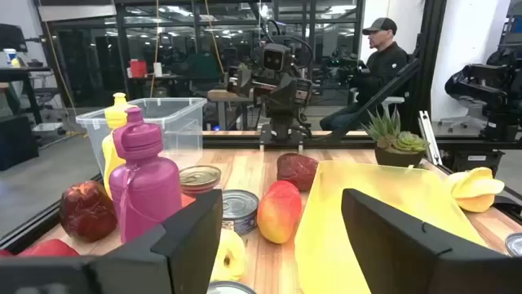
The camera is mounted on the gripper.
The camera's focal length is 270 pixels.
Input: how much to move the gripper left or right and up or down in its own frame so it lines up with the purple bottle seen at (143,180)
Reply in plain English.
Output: In gripper coordinates, pointing the fingers straight at the purple bottle seen at (143,180) calls for a shift of 12.6 cm to the left and 6.0 cm down.
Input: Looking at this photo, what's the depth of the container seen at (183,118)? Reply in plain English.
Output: In camera coordinates, the container seen at (183,118) has a depth of 51.4 cm.
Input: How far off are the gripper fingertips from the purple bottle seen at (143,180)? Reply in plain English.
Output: The straight-line distance between the gripper tips and the purple bottle seen at (143,180) is 19.3 cm.
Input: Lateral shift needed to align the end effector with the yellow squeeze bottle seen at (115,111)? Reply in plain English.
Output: Measured left/right from the fingertips, the yellow squeeze bottle seen at (115,111) sits 22.6 cm to the left.
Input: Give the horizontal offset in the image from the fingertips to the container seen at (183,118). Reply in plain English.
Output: The lateral offset of the container seen at (183,118) from the gripper fingertips is 16.5 cm to the left.
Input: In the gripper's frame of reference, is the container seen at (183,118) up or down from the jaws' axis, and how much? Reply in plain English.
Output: For the arm to point straight at the container seen at (183,118), its up/down shift in the end effector's frame is 6.4 cm down.
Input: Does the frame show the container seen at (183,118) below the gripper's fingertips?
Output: No.
